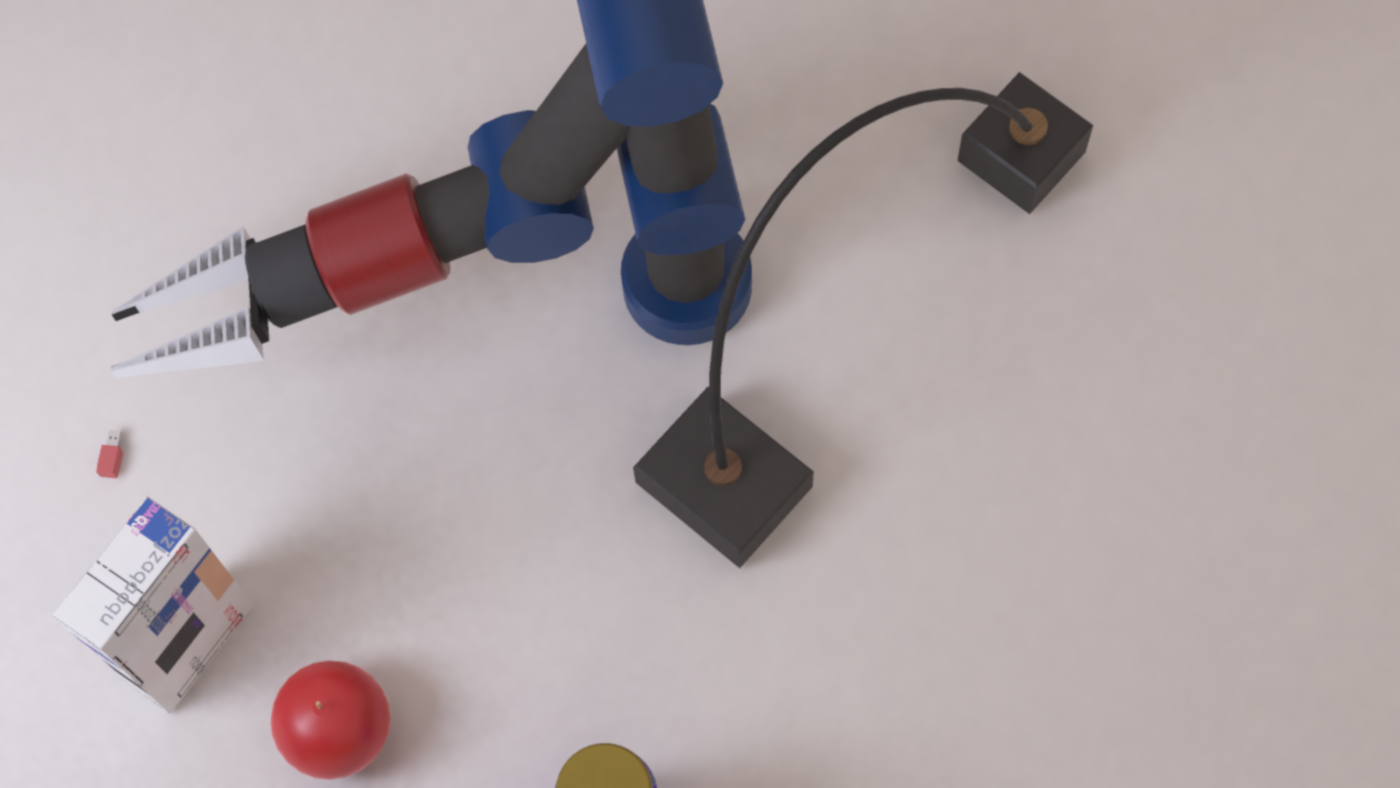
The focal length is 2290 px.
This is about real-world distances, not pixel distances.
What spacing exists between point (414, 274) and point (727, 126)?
306mm

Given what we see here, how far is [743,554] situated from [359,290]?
1.012 feet

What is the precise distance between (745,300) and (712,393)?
0.163 m

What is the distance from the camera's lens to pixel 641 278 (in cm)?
159.3

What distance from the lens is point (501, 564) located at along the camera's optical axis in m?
1.558

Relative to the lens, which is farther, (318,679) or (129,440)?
(129,440)

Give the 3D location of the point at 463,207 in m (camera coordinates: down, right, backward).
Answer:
(-0.120, -0.152, -1.473)

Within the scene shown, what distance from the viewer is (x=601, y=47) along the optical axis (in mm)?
1268

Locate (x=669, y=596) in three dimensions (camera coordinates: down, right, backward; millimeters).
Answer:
(137, -21, -1546)

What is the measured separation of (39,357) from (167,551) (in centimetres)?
30.1

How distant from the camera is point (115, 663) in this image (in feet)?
4.591

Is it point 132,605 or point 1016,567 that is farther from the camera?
point 1016,567

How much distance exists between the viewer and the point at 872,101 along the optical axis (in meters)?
1.677

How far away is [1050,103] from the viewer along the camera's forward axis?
1621 millimetres

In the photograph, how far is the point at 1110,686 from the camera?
1516 mm

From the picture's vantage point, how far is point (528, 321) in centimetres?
162.1

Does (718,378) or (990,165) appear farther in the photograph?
(990,165)
